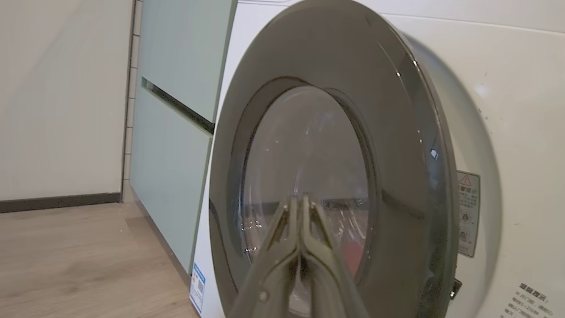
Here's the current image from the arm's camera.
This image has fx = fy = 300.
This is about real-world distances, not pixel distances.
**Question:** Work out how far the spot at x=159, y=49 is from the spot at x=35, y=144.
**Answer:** About 54.5 cm.

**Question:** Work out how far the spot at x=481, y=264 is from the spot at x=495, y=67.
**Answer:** About 19.2 cm.

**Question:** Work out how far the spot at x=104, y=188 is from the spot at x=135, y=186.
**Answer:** About 14.6 cm.

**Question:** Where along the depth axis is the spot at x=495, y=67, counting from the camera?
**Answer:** About 25.5 cm.

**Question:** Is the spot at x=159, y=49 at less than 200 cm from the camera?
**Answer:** Yes.

